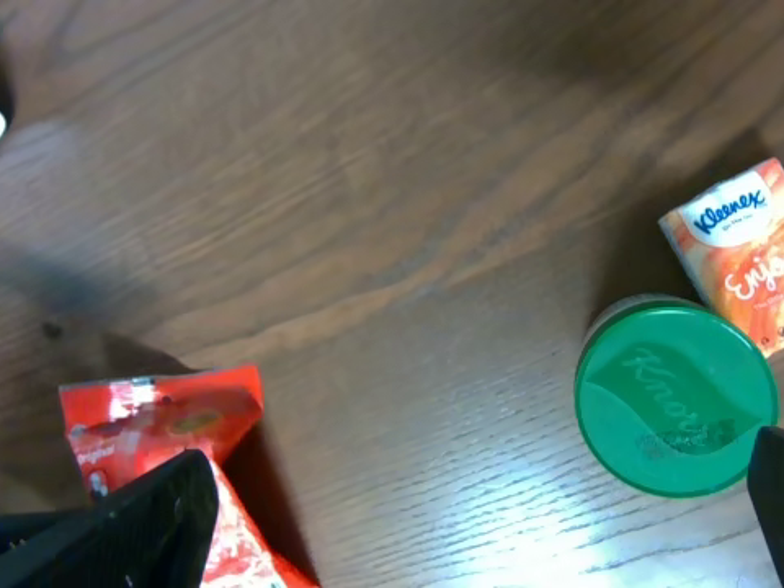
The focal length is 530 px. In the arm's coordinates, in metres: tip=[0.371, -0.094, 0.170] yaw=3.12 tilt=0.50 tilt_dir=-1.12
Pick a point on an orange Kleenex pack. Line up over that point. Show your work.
Orange Kleenex pack: pixel (763, 253)
Going straight down, the gripper lands at: (556, 365)
Gap right in the picture: about 0.087 m
Gap up in the picture: about 0.053 m
Picture right, in the arm's axes = (cos(yaw), sin(yaw)) = (cos(3.12), sin(3.12)) = (-1.000, 0.022)
Picture up, in the arm's axes = (-sin(yaw), cos(yaw)) = (-0.022, -1.000)
Move = gap right * picture right + gap up * picture up = 0.087 * (-1.000, 0.022) + 0.053 * (-0.022, -1.000) = (-0.088, -0.051) m
Target = tip + move = (0.371, -0.094) + (-0.088, -0.051) = (0.283, -0.145) m
Length of the move = sqrt((-0.088)^2 + (-0.051)^2) = 0.102 m
Lined up already (within 0.02 m)? 0.102 >= 0.02, so no
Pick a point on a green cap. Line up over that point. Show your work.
Green cap: pixel (675, 392)
Going straight down, the gripper lands at: (556, 365)
Gap right in the picture: about 0.046 m
Gap up in the picture: about 0.004 m
Picture right, in the arm's axes = (cos(yaw), sin(yaw)) = (cos(3.12), sin(3.12)) = (-1.000, 0.022)
Picture up, in the arm's axes = (-sin(yaw), cos(yaw)) = (-0.022, -1.000)
Move = gap right * picture right + gap up * picture up = 0.046 * (-1.000, 0.022) + 0.004 * (-0.022, -1.000) = (-0.046, -0.003) m
Target = tip + move = (0.371, -0.094) + (-0.046, -0.003) = (0.325, -0.097) m
Length of the move = sqrt((-0.046)^2 + (-0.003)^2) = 0.046 m
Lined up already (within 0.02 m)? 0.046 >= 0.02, so no
